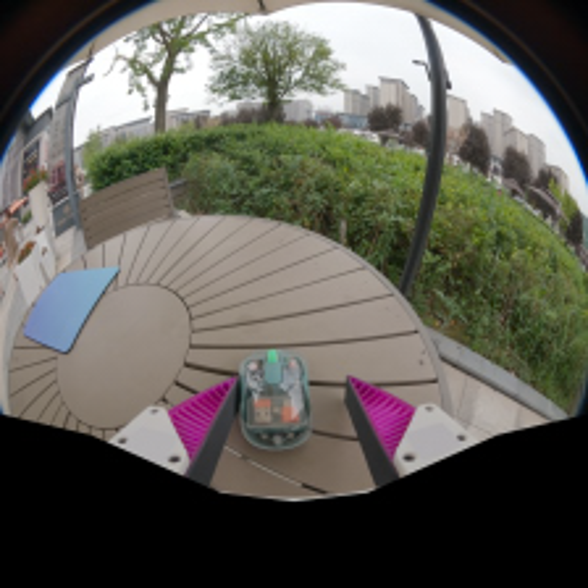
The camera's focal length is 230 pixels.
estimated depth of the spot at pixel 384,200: 131 cm
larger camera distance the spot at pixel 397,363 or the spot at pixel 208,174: The spot at pixel 208,174
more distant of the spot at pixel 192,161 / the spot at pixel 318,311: The spot at pixel 192,161
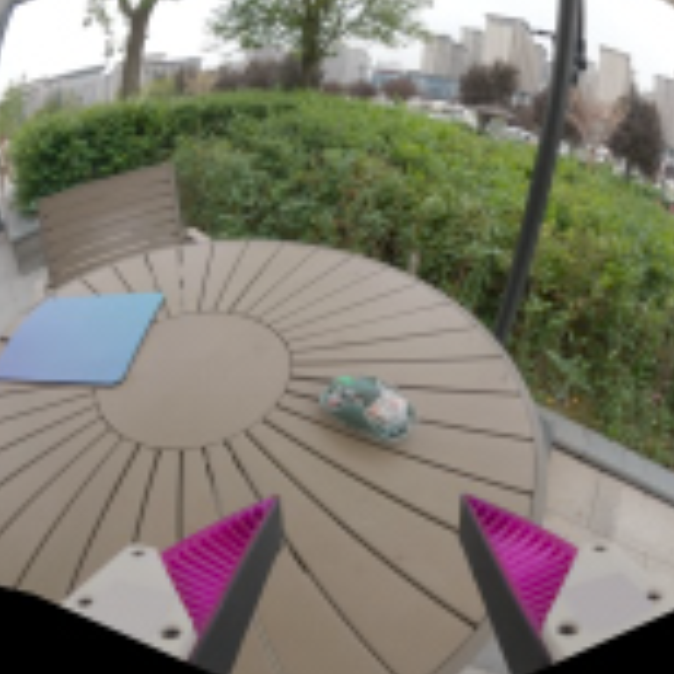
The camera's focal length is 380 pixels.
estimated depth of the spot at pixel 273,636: 20 cm
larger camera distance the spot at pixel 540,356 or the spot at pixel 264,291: The spot at pixel 540,356
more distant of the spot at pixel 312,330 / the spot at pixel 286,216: The spot at pixel 286,216
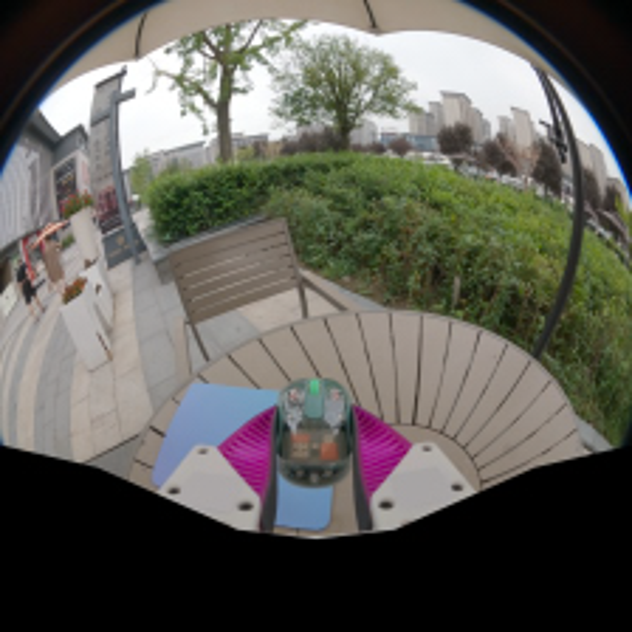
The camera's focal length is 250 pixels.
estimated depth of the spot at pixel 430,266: 163 cm
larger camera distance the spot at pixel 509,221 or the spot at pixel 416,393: The spot at pixel 509,221
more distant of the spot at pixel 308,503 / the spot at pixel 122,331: The spot at pixel 122,331
